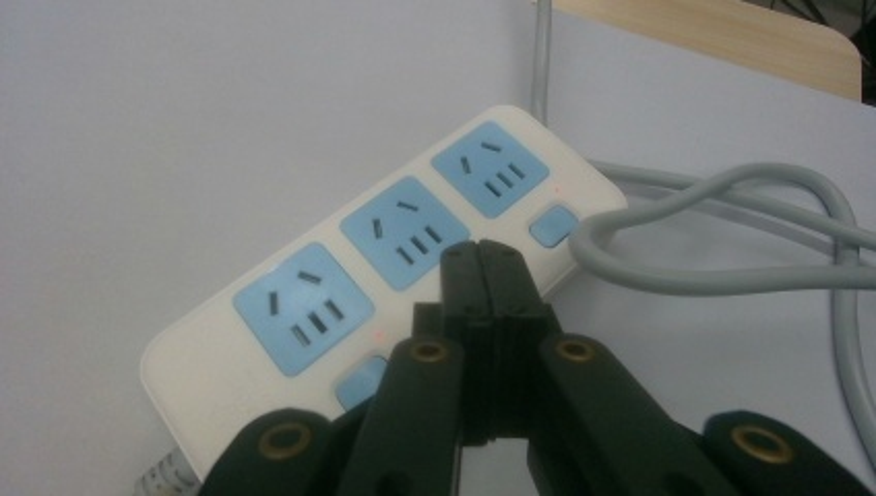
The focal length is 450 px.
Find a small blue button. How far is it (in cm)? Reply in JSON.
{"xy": [552, 228], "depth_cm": 15.9}
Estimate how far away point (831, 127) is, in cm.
22.7
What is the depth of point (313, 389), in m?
0.131
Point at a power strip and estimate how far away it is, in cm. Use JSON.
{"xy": [284, 346], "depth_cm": 13.6}
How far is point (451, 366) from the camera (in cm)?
6.9
